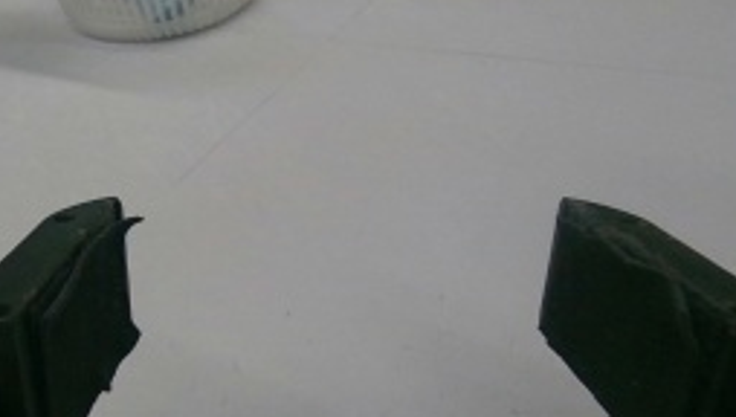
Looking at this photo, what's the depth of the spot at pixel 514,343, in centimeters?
17.6
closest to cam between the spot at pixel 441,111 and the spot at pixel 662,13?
spot at pixel 441,111
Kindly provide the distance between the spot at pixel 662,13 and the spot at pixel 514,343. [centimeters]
21.6
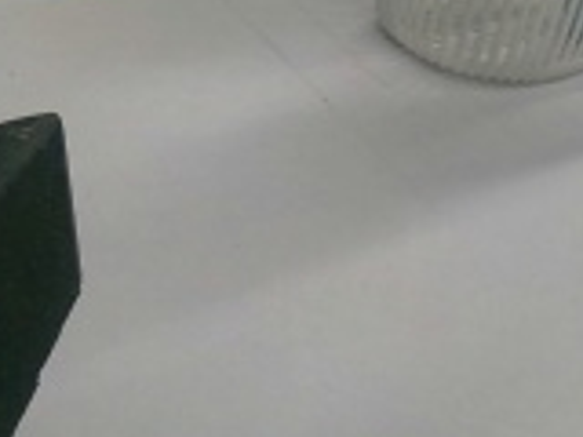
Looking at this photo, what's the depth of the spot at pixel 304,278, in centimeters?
25.7
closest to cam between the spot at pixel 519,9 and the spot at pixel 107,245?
spot at pixel 107,245
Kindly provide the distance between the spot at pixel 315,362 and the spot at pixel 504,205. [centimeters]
10.3
